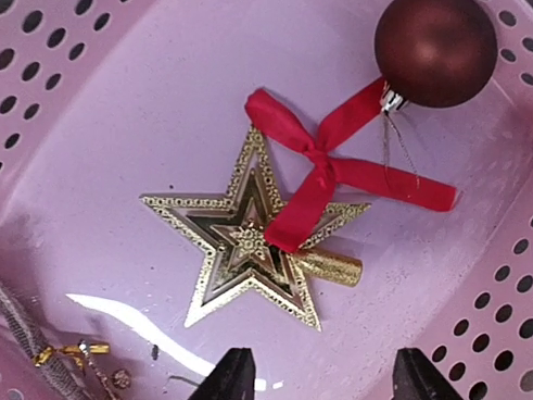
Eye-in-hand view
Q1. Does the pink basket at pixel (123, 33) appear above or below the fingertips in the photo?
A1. above

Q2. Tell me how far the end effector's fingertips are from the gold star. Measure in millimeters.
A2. 73mm

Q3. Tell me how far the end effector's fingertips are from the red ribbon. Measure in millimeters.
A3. 63mm

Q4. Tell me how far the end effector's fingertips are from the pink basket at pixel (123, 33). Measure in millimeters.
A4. 146mm

